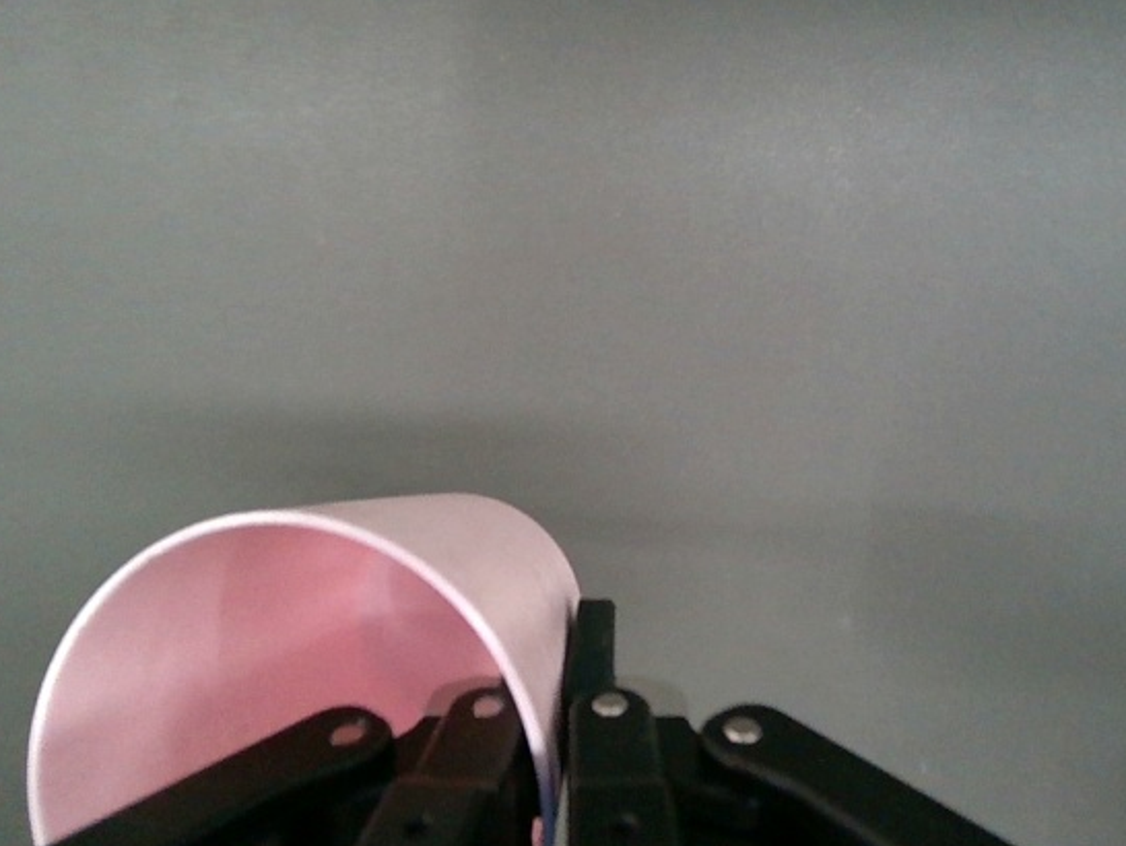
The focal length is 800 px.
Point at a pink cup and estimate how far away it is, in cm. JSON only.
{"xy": [287, 651], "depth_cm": 19.4}
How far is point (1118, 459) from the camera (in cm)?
36.6
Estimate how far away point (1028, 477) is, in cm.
37.0
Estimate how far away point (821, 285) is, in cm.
36.5
